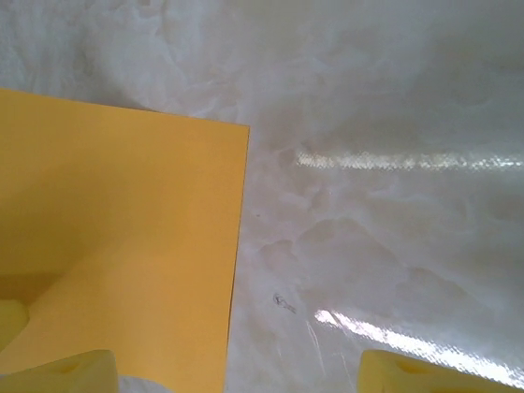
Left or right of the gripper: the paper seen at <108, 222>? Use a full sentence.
To reach the paper seen at <108, 222>, the hand has to go left.
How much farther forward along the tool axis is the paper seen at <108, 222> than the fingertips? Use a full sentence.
To be level with the paper seen at <108, 222>, the gripper must still advance 5.4in.
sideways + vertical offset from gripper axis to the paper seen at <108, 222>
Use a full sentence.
The in-plane displacement from the gripper axis to the paper seen at <108, 222> amounts to 3.1in left and 0.9in down.
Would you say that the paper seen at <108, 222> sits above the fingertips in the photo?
Yes.
